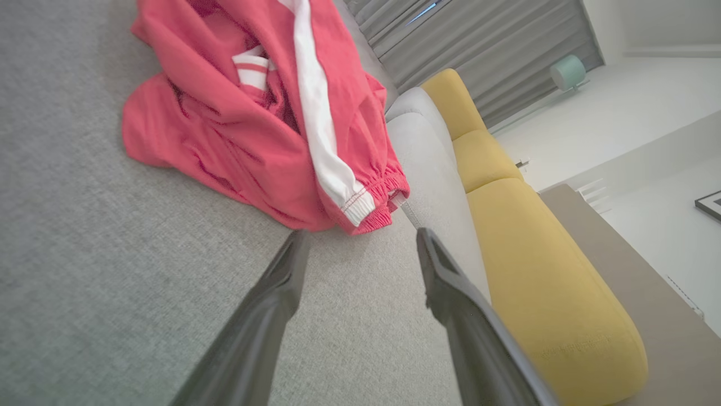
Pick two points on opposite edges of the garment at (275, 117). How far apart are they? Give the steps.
True span ~ 16.6 cm
Endpoints: (123, 117), (383, 117)
Span in the image = 383 - 123 = 260 px
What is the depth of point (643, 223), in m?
1.455
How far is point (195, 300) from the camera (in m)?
0.134
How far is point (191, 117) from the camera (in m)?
0.151
